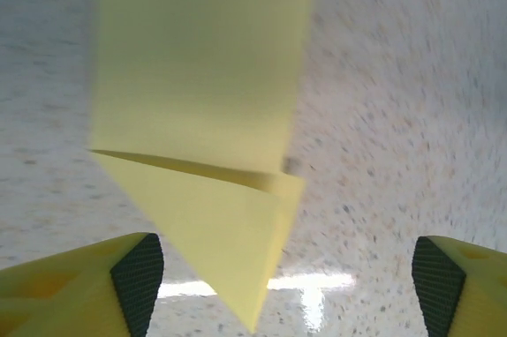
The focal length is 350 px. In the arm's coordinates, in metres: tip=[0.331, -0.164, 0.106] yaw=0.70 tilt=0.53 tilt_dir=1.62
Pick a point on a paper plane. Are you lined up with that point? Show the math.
Paper plane: at (199, 169)
Where the gripper would land: (227, 179)
Offset right in the image ≈ -0.015 m
Offset up in the image ≈ 0.006 m
Image right, in the arm's axes = (cos(yaw), sin(yaw)) = (cos(0.70), sin(0.70)) = (0.765, 0.644)
Image up, in the arm's axes = (-sin(yaw), cos(yaw)) = (-0.644, 0.765)
Move = offset right * image right + offset up * image up = -0.015 * (0.765, 0.644) + 0.006 * (-0.644, 0.765) = (-0.015, -0.005) m
Goal = tip + move = (0.331, -0.164) + (-0.015, -0.005) = (0.316, -0.169) m
Distance to move = sqrt((-0.015)^2 + (-0.005)^2) = 0.016 m
Lined up (within 0.02 m)? 0.016 < 0.02, so yes
